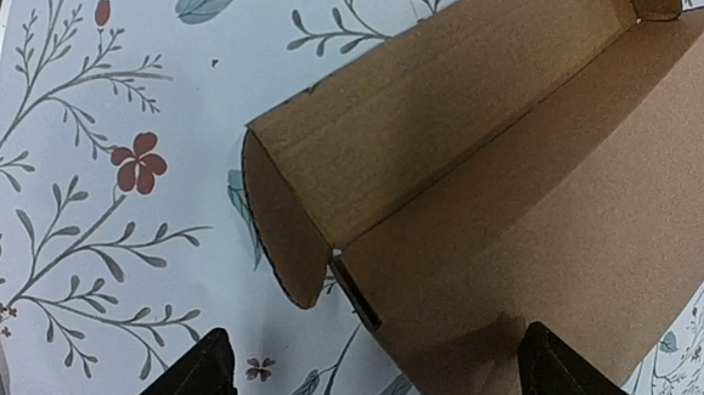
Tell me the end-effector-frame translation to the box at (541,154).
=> right 0.048 m / up 0.035 m / forward 0.037 m
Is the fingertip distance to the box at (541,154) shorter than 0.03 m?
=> nope
